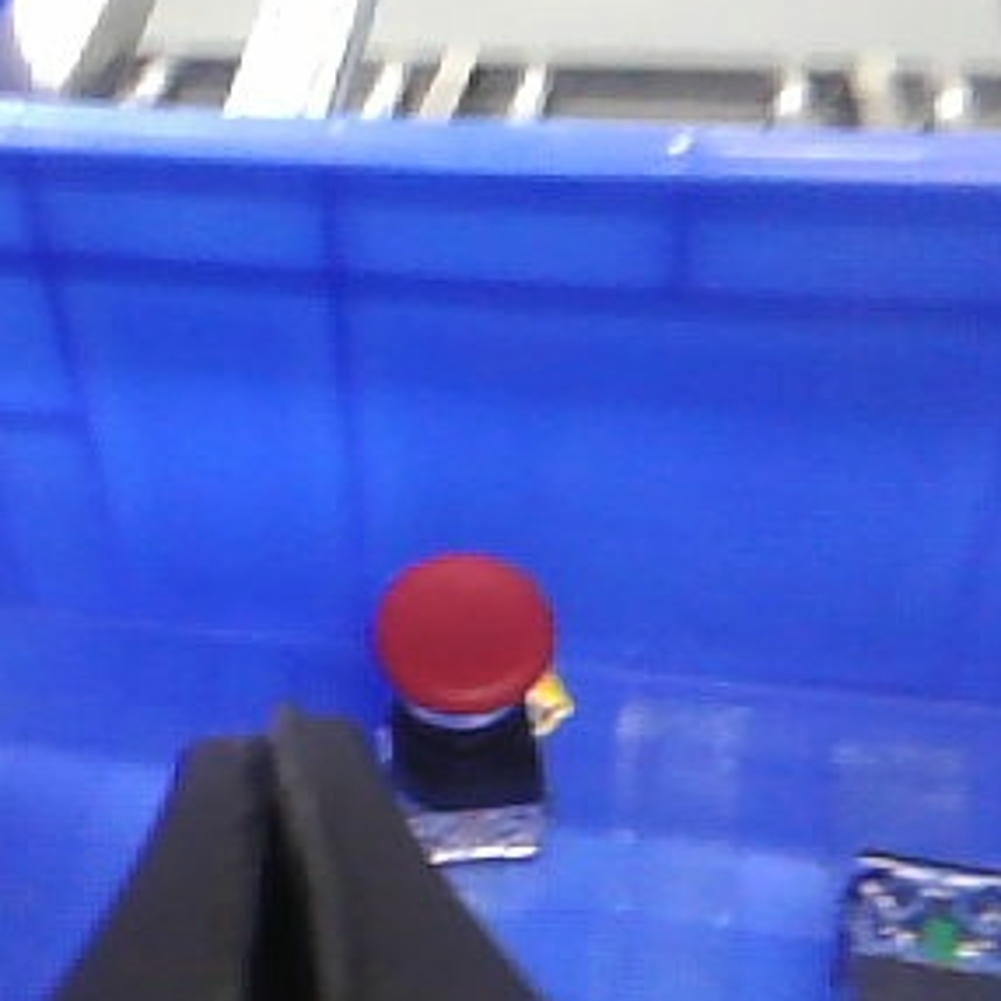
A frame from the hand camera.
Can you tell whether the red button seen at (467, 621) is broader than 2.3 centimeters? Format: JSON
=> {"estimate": true}
